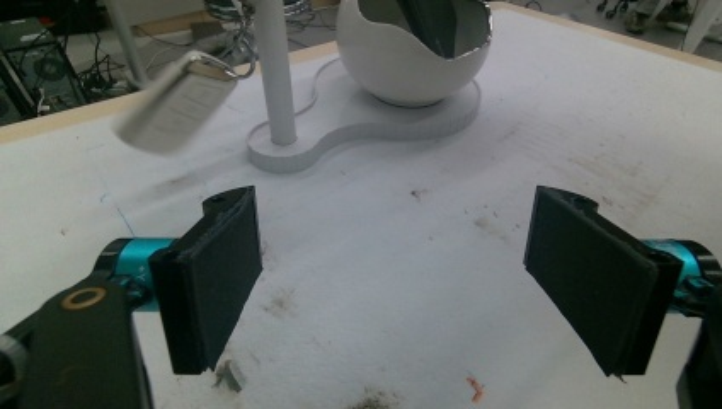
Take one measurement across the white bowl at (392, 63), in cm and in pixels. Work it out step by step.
True size ≈ 12.1 cm
Opposite edges: (339, 53), (486, 53)
Size in pixels = 486 - 339 = 147 px
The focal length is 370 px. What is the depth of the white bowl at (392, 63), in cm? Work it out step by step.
Distance from the camera = focal length × true size / size in pixels = 370 × 12.1 / 147 = 30.5 cm
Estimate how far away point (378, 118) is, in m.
0.32
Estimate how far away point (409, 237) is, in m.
0.24
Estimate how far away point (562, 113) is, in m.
0.37
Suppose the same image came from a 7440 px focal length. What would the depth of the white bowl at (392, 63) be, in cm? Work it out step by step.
Distance from the camera = focal length × true size / size in pixels = 7440 × 12.1 / 147 = 612.4 cm
